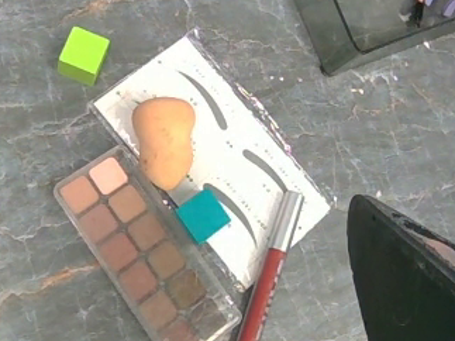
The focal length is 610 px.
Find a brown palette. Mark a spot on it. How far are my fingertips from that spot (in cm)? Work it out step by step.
Where the fingertips would meet: at (169, 211), depth ≈ 14.9 cm
Brown palette: at (147, 258), depth ≈ 36.7 cm
Ahead = object depth - fingertip depth = 36.7 - 14.9 = 21.8 cm
Right of the fingertips ≈ -1.6 cm
Down from the fingertips ≈ 5.6 cm
Distance = √(ahead² + right² + down²) = √(21.8² + (-1.6)² + 5.6²) = 22.6 cm
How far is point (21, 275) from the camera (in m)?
0.353
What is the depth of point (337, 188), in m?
0.412
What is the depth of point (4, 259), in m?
0.353
